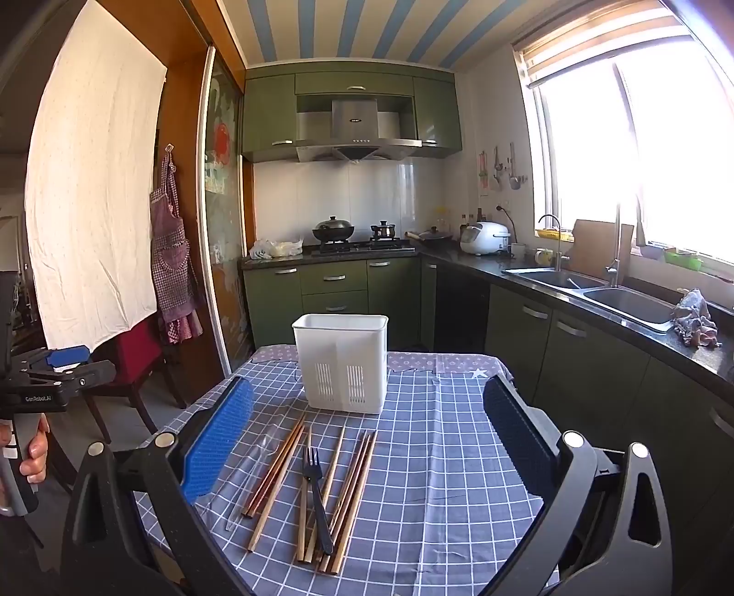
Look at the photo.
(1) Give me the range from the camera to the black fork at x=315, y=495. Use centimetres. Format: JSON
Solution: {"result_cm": 28.0}
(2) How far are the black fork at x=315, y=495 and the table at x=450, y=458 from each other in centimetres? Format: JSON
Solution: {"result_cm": 18.6}
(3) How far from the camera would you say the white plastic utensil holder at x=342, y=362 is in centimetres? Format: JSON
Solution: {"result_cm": 42.3}
